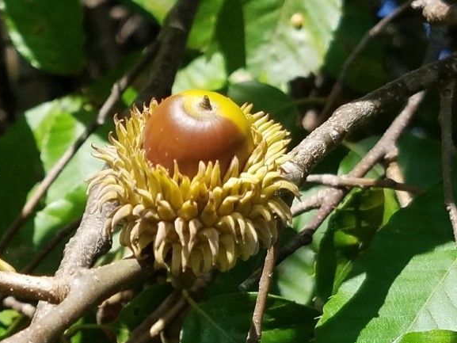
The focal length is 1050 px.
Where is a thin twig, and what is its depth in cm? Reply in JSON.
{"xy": [340, 192], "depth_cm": 21.2}
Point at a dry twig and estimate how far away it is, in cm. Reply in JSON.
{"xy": [448, 151], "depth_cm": 19.9}
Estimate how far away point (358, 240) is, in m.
0.220
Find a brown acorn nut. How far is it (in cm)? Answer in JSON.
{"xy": [197, 132], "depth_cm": 17.7}
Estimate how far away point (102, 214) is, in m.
0.180
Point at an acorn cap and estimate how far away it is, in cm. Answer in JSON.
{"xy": [195, 200], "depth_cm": 17.4}
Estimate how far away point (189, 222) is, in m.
0.173
